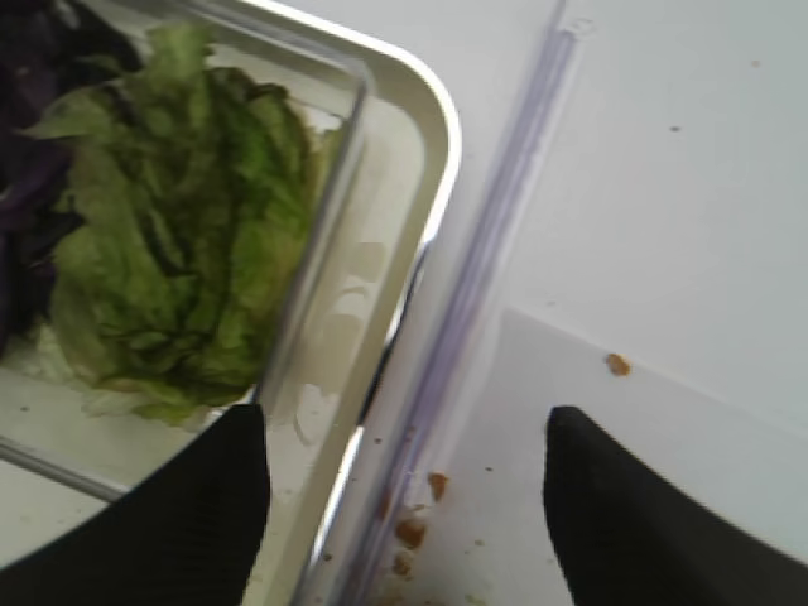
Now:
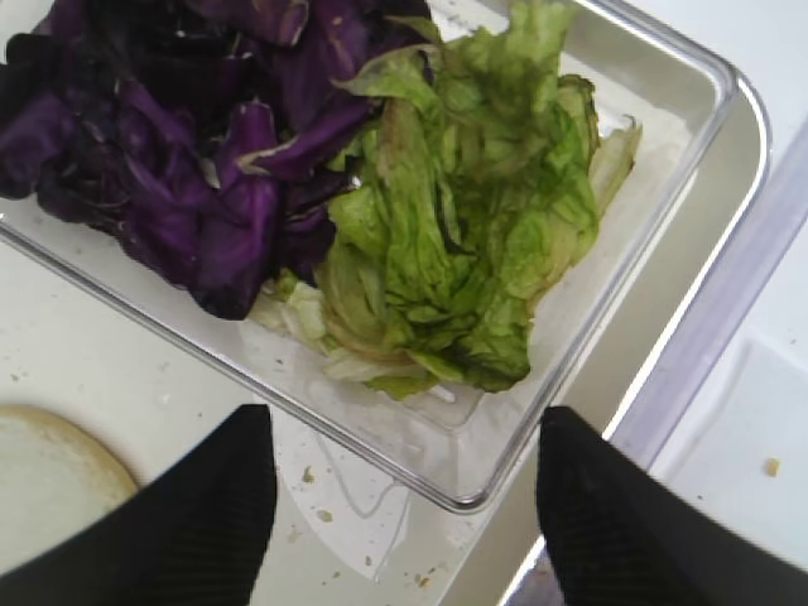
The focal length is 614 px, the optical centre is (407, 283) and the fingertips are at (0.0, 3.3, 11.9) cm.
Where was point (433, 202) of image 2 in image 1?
[141, 230]
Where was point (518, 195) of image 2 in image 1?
[220, 209]
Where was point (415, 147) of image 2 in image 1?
[110, 179]
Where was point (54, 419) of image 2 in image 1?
out of view
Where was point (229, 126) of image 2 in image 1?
out of view
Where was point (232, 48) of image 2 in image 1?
out of view
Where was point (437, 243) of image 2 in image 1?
[151, 268]
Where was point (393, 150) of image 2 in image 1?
[86, 186]
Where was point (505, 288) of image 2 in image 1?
[238, 301]
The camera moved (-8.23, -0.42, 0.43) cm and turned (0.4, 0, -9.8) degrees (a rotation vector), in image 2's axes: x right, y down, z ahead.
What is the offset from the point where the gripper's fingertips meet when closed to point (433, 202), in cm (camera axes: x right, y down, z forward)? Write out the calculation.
In image 1: (141, 230)
Lens distortion: small
Without the rotation = (141, 230) rotated by (-0.4, 0, 9.8) degrees = (154, 190)
Parallax in x = 154 - 433 = -279 px
Pixels from centre = 154 - 407 = -253 px
Depth = (focal length × move right - pixels from centre × move ahead) / parallax = (614 × (-8.23) - (-253) × 0.43) / (-279) = (-5053.22 - (-108.79)) / (-279) = -4944.43 / (-279) = 17.7 cm
Right of the camera = (x - centre x) × depth / focal length = (433 - 407) × 17.7 / 614 = 0.7 cm
Down from the camera = (y - centre y) × depth / focal length = (202 - 283) × 17.7 / 614 = -2.3 cm
From the fingertips = (right, down, depth) - fingertips = (0.7, -2.3, 17.7) - (0.0, 3.3, 11.9) = (0.7, -5.6, 5.8) cm
Between the fingers? no
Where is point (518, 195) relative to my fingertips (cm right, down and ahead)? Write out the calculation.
In image 1: (220, 209)
Lens distortion: small
Without the rotation = (220, 209) rotated by (-0.4, 0, 9.8) degrees = (235, 183)
Parallax in x = 235 - 518 = -283 px
Pixels from centre = 235 - 407 = -172 px
Depth = (focal length × move right - pixels from centre × move ahead) / parallax = (614 × (-8.23) - (-172) × 0.43) / (-283) = (-5053.22 - (-73.96)) / (-283) = -4979.26 / (-283) = 17.6 cm
Right of the camera = (x - centre x) × depth / focal length = (518 - 407) × 17.6 / 614 = 3.2 cm
Down from the camera = (y - centre y) × depth / focal length = (195 - 283) × 17.6 / 614 = -2.5 cm
From the fingertips = (right, down, depth) - fingertips = (3.2, -2.5, 17.6) - (0.0, 3.3, 11.9) = (3.2, -5.8, 5.7) cm
Between the fingers? no
